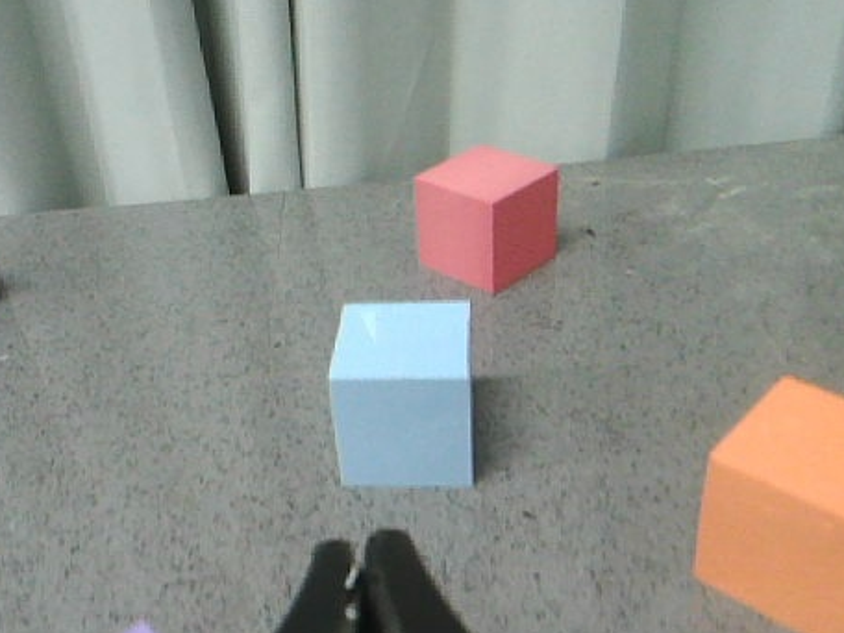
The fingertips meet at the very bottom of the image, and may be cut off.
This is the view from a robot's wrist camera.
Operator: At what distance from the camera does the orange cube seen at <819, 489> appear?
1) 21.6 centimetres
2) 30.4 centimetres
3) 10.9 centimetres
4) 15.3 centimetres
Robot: 2) 30.4 centimetres
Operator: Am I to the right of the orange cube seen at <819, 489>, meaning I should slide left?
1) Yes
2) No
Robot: 2) No
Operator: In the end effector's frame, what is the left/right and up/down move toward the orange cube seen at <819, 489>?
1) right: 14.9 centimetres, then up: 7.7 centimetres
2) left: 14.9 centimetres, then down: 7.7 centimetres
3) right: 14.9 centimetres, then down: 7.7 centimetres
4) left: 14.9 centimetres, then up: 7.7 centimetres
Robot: 3) right: 14.9 centimetres, then down: 7.7 centimetres
